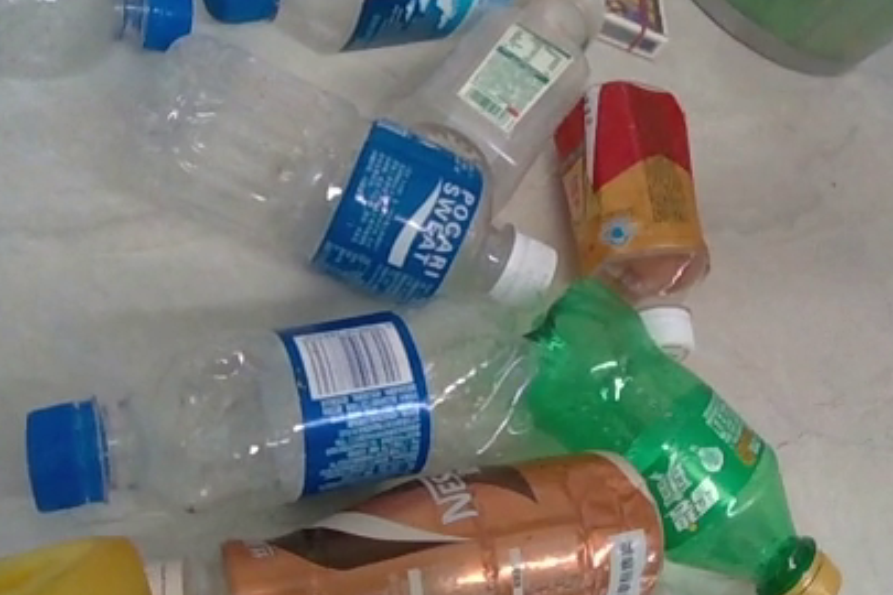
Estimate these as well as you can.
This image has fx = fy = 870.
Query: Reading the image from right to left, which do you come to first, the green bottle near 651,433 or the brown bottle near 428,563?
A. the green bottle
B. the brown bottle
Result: A
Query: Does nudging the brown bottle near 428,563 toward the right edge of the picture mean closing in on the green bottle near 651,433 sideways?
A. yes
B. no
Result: A
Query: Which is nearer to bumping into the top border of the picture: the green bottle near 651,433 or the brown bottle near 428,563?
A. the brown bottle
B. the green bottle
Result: B
